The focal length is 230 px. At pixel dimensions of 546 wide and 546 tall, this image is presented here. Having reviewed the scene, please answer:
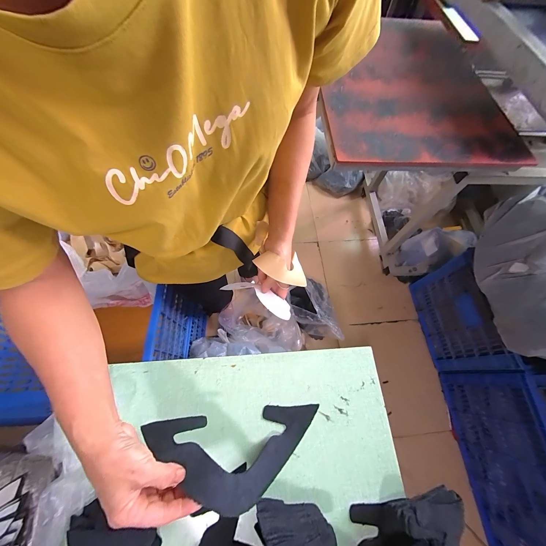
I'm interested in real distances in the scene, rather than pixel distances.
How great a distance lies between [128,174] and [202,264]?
0.801 feet

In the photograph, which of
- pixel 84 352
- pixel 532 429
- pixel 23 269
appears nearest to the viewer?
pixel 23 269

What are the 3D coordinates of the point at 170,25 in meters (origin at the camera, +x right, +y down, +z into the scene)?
(-0.057, -0.138, 0.130)

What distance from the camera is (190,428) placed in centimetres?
31.8

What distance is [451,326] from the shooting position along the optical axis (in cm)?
105.1

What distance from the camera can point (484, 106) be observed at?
2.236 ft

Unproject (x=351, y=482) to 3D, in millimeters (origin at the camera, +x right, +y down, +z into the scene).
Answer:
(119, 321, 357)

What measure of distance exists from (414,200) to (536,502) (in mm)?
1352

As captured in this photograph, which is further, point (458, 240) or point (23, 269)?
point (458, 240)

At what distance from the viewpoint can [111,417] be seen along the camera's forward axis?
267mm

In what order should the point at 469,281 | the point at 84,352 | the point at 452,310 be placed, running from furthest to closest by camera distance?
the point at 452,310
the point at 469,281
the point at 84,352

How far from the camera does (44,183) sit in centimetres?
17.7

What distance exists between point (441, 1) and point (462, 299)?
135.6 centimetres

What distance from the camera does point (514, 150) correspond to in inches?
22.63

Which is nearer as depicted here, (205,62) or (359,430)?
(205,62)

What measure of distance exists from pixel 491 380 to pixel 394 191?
1.075 meters

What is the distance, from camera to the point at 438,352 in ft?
3.719

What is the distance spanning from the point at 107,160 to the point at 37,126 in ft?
0.125

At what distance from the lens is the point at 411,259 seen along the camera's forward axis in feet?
3.993

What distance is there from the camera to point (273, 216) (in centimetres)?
41.3

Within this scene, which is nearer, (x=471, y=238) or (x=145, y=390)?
(x=145, y=390)

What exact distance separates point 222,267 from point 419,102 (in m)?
0.747

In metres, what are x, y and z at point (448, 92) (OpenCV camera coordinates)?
(0.539, -0.553, 0.716)
